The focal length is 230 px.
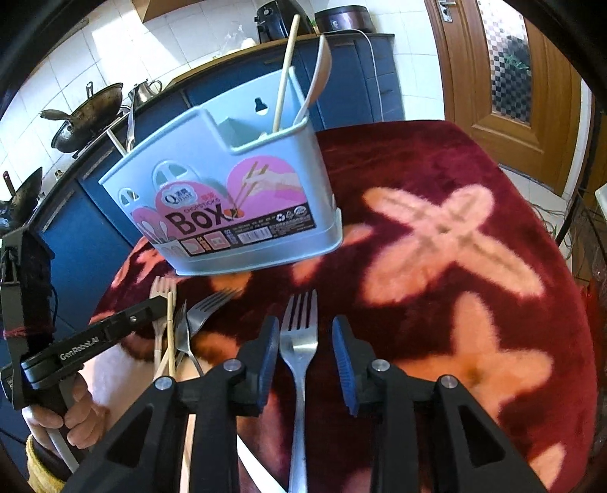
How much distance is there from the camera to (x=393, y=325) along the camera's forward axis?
12.8 centimetres

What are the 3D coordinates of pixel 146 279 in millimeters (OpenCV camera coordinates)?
(-206, 21, 252)

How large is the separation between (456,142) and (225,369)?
1.196 ft

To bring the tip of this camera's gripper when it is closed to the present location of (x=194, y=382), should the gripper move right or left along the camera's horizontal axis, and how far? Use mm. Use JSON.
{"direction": "left", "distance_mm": 42}

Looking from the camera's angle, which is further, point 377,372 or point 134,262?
point 134,262

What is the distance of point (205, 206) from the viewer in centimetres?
15.3

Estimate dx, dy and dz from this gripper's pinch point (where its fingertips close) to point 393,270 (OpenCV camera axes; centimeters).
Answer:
(6.1, -3.1, 2.5)

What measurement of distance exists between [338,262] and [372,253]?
0.088 ft

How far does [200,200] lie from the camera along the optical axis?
0.148 meters

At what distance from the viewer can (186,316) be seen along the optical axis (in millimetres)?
168

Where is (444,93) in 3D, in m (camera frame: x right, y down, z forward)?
(0.812, -0.989, 0.894)

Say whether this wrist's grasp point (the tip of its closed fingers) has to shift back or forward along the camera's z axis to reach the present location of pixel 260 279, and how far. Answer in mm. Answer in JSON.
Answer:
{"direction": "forward", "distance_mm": 59}

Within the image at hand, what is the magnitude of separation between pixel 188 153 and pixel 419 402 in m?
0.175

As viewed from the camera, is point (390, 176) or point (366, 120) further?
point (366, 120)

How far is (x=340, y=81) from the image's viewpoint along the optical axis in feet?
2.590

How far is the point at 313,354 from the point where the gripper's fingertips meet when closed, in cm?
1.7

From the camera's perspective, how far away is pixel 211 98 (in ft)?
1.715

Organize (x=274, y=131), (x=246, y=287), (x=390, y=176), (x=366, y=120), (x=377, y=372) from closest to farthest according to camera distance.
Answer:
(x=377, y=372), (x=274, y=131), (x=246, y=287), (x=390, y=176), (x=366, y=120)

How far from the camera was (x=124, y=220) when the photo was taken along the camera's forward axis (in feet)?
1.678

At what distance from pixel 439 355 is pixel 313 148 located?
148mm

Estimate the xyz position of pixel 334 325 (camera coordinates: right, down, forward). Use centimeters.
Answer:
(1.6, 3.3, 11.8)

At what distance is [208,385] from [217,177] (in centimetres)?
12.3

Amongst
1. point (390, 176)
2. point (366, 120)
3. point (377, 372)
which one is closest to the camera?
point (377, 372)

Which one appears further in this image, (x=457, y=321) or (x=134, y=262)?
(x=134, y=262)

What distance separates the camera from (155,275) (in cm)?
25.1

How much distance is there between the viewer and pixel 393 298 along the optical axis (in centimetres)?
14.0

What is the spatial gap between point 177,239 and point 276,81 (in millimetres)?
155
